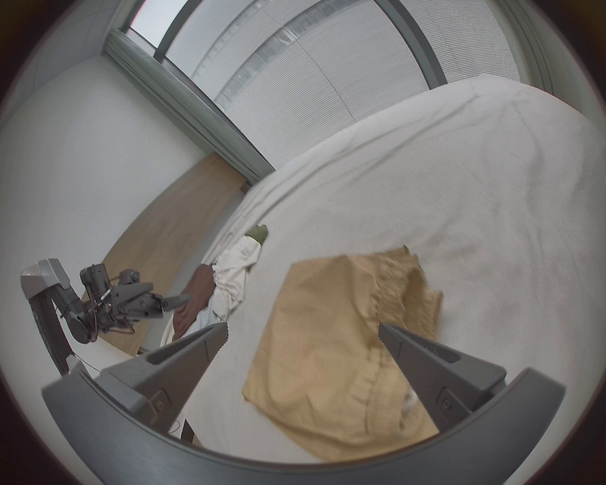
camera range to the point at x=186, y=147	41 inches
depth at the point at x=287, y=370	6 inches
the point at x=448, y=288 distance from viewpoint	6 inches
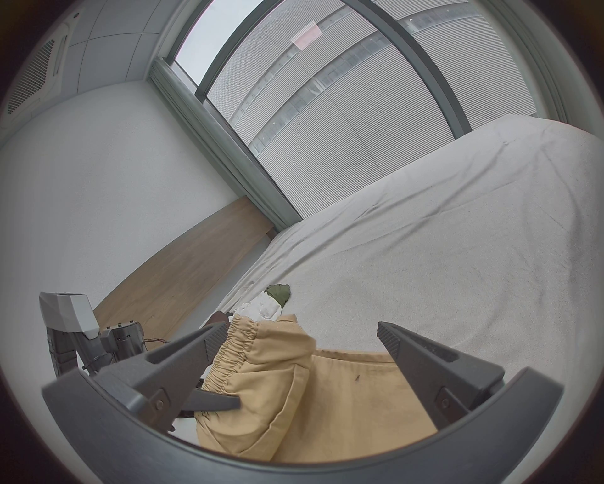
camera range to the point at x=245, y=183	51 inches
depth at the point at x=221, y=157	48 inches
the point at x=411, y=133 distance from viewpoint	31 inches
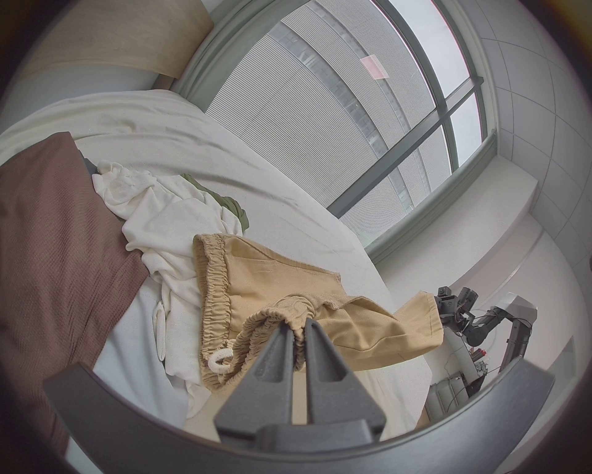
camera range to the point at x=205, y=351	5 inches
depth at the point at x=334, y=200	59 inches
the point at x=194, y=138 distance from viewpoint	17 inches
